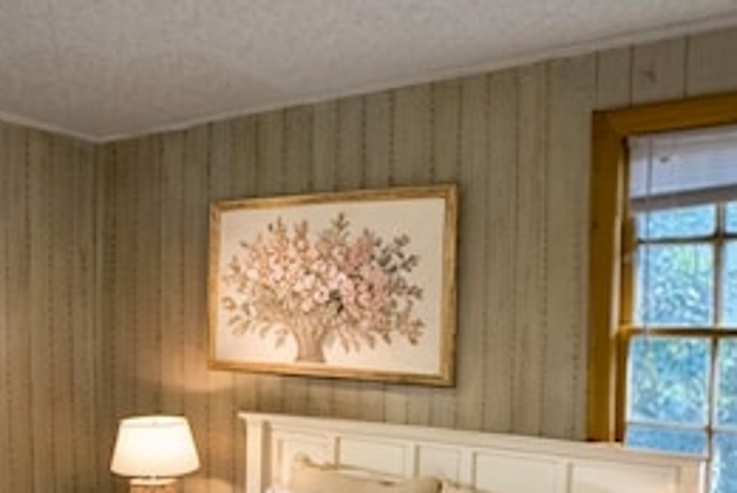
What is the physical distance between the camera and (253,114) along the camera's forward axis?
12.0 ft

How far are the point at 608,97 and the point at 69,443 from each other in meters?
2.86

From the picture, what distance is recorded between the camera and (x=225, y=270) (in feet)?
11.8

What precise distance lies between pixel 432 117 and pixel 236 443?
1661 mm

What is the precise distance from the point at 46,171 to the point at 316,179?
4.46 ft

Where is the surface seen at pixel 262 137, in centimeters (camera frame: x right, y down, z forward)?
(-50, -48, 364)

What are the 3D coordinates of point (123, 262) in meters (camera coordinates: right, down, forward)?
(-1.27, 0.08, 3.94)

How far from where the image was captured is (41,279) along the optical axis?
3658 millimetres

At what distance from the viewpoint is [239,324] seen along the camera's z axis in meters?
3.56

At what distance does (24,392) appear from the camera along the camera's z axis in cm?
354

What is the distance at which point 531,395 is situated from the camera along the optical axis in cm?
307

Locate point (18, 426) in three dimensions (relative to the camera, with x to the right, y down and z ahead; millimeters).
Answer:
(-1691, 863, 3504)

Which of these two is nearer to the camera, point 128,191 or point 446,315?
point 446,315

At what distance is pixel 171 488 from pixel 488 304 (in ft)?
4.98

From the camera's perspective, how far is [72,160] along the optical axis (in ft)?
12.7

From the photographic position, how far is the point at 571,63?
10.2ft

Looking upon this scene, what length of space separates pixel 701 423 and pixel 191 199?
2.30m

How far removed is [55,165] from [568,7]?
7.94 ft

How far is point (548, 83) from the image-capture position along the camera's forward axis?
10.3 feet

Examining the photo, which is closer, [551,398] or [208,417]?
[551,398]

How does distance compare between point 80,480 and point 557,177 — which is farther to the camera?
point 80,480
